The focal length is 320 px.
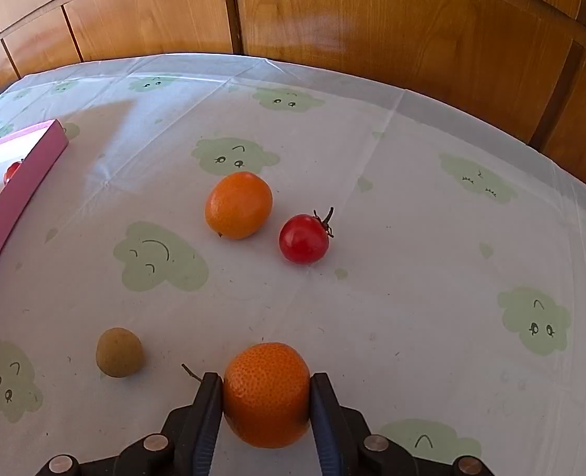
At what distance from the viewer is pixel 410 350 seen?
146mm

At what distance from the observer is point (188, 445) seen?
0.217 feet

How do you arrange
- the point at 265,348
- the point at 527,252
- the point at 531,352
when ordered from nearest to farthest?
the point at 265,348 → the point at 531,352 → the point at 527,252

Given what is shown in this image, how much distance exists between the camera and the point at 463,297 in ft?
0.544

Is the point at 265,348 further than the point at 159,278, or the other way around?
the point at 159,278

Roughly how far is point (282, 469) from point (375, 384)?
0.191ft

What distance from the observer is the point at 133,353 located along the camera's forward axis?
12.7 centimetres

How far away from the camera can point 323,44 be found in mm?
335

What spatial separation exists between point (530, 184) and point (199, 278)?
0.949 ft

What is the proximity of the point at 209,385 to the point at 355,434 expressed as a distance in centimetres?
5.3

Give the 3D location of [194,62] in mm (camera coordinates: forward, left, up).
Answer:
(355, 117, 230)

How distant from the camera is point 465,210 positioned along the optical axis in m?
0.207

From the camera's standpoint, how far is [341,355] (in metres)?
0.145

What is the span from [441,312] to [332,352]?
6.6 centimetres

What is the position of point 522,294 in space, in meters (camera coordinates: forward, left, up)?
(0.168, -0.150, -0.029)

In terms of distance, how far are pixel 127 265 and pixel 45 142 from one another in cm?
17.2

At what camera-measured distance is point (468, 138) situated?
0.264m

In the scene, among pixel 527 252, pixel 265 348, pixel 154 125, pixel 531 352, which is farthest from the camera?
pixel 154 125

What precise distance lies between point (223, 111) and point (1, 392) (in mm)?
281

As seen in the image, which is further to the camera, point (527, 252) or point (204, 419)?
point (527, 252)

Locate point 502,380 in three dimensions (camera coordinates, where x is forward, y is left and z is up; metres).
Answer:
(0.136, -0.117, -0.070)

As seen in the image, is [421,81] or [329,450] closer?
[329,450]

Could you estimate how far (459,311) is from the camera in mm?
160
